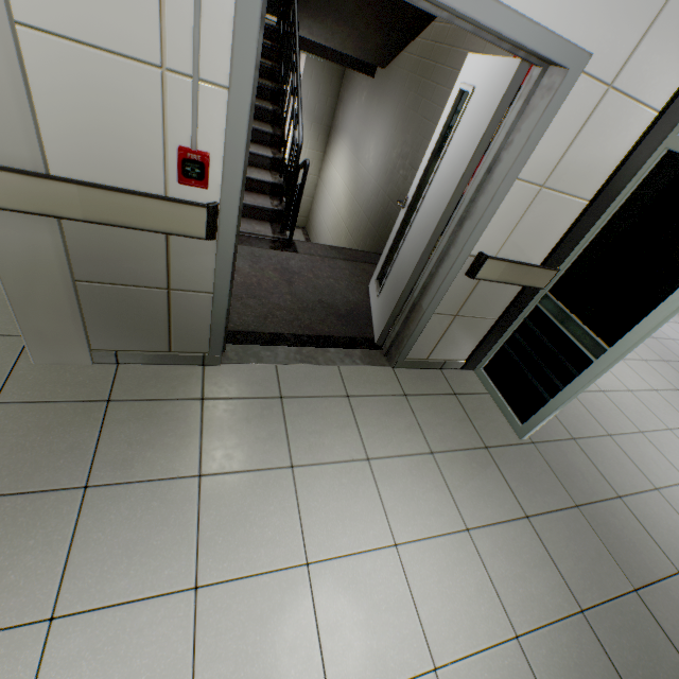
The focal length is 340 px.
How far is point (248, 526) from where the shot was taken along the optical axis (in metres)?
1.70

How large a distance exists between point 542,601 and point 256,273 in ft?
10.5

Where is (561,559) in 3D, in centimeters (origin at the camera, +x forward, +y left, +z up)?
(208, -136, -135)

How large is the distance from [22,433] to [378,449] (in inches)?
76.6

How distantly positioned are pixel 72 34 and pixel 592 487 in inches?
151

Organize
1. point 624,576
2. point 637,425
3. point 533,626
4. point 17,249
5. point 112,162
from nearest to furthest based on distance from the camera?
point 112,162 → point 17,249 → point 533,626 → point 624,576 → point 637,425

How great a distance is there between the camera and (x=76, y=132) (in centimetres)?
132

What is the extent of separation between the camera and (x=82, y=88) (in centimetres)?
123

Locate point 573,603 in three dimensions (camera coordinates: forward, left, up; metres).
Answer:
(1.91, -1.32, -1.48)

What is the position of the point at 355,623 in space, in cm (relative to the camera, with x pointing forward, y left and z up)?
(154, -7, -129)

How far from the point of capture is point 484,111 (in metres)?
2.02

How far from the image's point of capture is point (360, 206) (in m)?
5.56

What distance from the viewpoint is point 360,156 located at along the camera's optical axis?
566cm

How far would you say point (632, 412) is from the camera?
11.6ft

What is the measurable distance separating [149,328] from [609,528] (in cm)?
333

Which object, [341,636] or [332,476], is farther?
[332,476]

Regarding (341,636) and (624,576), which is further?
(624,576)

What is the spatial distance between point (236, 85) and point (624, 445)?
13.1ft

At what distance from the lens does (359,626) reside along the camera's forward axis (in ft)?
5.05

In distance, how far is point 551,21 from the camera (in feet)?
4.74

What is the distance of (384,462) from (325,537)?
62 cm

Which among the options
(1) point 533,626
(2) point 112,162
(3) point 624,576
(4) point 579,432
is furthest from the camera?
(4) point 579,432

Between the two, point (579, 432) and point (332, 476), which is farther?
point (579, 432)
